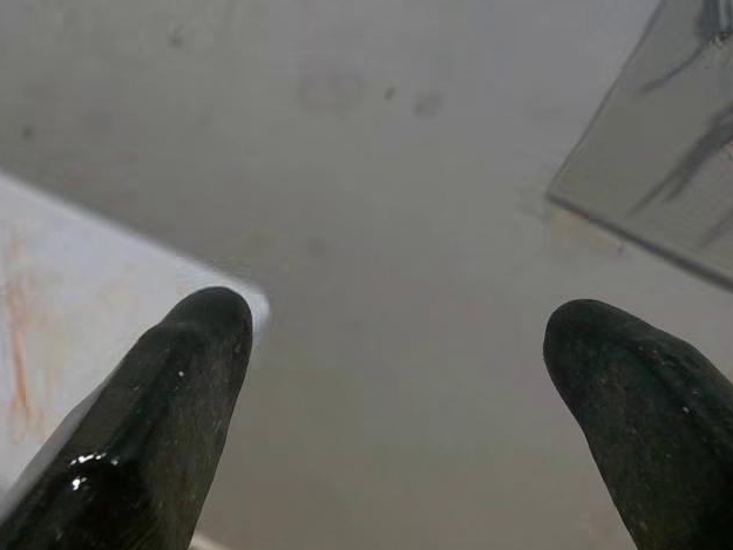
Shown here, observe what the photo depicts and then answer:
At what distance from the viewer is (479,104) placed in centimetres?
44.3

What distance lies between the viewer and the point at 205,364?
7.5 cm

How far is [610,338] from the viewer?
0.08 m

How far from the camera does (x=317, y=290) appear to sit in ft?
1.83

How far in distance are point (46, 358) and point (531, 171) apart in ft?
1.34

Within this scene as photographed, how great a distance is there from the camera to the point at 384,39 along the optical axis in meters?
0.44

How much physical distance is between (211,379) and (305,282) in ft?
1.58

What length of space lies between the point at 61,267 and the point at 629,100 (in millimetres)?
461

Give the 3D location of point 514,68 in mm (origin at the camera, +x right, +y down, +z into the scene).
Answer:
(133, -186, 424)

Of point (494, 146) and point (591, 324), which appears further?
point (494, 146)

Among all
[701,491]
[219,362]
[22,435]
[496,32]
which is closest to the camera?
[701,491]

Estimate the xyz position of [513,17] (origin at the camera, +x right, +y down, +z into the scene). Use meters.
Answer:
(0.128, -0.225, 0.410)

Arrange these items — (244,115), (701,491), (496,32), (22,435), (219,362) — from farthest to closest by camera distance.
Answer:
(244,115) > (496,32) > (22,435) > (219,362) > (701,491)

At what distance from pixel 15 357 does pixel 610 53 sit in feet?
1.56

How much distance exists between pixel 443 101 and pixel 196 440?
0.43 m

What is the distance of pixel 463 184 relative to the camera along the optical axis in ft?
1.55

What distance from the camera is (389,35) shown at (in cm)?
44.1

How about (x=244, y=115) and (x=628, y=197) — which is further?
(x=244, y=115)

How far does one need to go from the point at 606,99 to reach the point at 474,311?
0.24 metres

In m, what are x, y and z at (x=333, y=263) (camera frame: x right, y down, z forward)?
(-0.037, -0.013, 0.541)

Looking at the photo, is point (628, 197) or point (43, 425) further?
point (628, 197)

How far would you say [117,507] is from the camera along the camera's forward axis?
0.183ft

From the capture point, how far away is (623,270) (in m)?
0.46
